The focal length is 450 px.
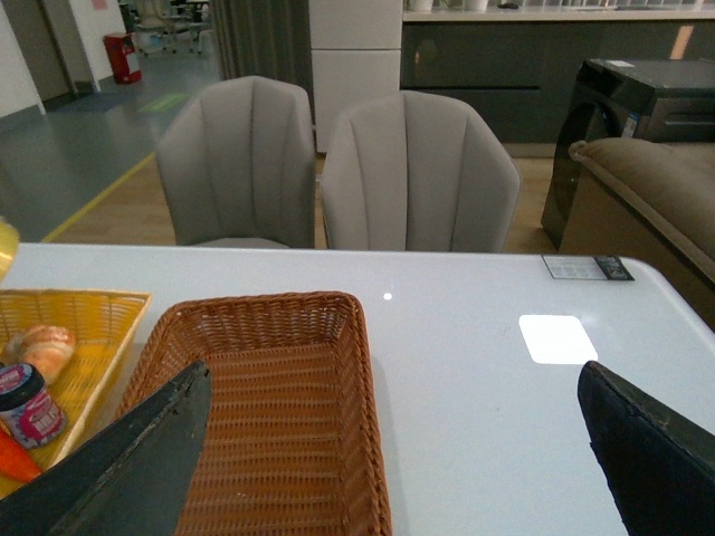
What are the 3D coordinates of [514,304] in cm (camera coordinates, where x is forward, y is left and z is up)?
(68.4, -24.1, -4.8)

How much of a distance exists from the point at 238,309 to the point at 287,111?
70.6cm

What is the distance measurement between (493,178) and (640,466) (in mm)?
969

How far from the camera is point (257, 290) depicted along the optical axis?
682mm

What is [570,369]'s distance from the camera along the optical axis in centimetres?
57.3

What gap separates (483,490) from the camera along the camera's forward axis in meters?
0.426

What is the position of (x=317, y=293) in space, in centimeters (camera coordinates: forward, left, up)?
(55.6, 5.0, -2.5)

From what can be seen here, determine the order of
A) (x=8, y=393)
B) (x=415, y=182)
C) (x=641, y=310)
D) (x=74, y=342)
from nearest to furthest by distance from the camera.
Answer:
(x=8, y=393)
(x=74, y=342)
(x=641, y=310)
(x=415, y=182)

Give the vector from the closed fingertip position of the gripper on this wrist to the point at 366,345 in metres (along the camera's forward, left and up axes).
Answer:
(0.379, -0.002, -0.055)

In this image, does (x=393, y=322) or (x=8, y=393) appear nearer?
(x=8, y=393)

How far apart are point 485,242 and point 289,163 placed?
0.525 meters

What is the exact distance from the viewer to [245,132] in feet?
3.792

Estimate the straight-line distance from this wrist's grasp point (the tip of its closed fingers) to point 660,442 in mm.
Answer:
51

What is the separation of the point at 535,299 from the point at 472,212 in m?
0.383

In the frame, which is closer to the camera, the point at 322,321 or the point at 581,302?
the point at 322,321

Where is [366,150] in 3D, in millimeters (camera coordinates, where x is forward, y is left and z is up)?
(1003, -20, 278)

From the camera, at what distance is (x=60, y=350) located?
1.691ft

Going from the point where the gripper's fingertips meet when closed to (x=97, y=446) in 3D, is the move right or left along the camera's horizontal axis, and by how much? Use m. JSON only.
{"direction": "left", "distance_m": 0.049}

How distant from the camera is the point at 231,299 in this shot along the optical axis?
1.791ft

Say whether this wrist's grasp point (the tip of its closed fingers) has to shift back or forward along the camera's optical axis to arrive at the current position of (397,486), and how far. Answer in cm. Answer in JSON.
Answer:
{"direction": "forward", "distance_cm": 32.0}

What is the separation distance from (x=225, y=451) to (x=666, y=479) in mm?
431

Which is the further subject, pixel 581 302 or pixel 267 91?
pixel 267 91

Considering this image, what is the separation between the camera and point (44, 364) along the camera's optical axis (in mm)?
496

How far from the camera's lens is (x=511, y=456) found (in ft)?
1.512

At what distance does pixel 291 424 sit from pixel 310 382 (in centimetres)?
6.0

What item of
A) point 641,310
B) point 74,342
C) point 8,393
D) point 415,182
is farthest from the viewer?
point 415,182

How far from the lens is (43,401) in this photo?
1.399 ft
